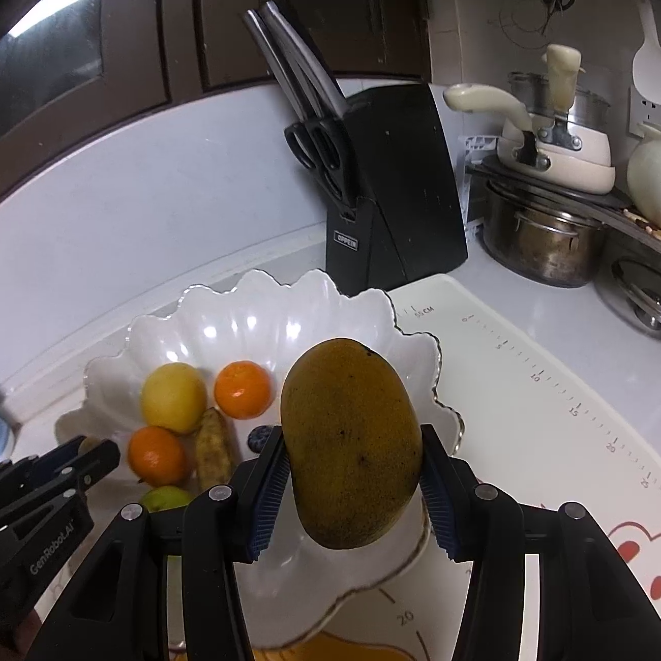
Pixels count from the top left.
Tell me the width of the large yellow-brown mango in the real world.
approx. 4.5 centimeters

Given the black knife block and the cream measuring mat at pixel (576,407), return the one closer to the camera.
the cream measuring mat

